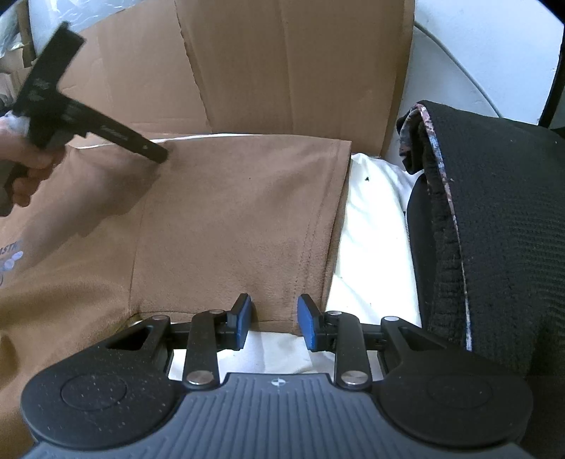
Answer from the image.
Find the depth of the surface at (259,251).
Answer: 188 millimeters.
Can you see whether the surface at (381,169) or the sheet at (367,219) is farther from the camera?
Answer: The surface at (381,169).
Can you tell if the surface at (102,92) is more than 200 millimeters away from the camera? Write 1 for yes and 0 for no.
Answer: 1
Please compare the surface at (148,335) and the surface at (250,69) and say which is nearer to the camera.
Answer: The surface at (148,335).
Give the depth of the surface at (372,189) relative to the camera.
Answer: 231 millimeters.
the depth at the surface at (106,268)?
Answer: 179 millimeters.
